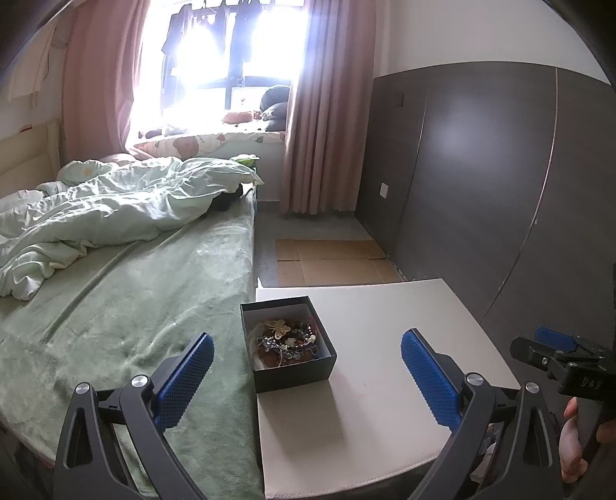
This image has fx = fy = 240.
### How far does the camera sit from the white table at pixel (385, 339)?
About 373 mm.

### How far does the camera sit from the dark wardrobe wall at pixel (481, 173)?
About 673 mm.

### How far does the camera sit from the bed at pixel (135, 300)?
About 371 mm.

